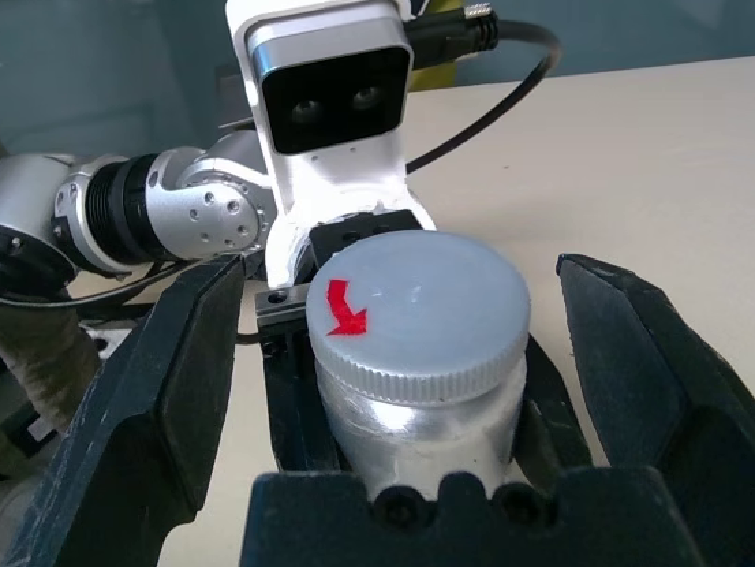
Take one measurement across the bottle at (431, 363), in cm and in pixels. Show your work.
Real size ≈ 4.6 cm
Endpoints: (317, 378), (524, 352)
Size in the image = √((524 − 317)² + (378 − 352)²) = 209 px
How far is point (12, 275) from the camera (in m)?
0.275
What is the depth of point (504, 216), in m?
0.460
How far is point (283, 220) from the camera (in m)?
0.198
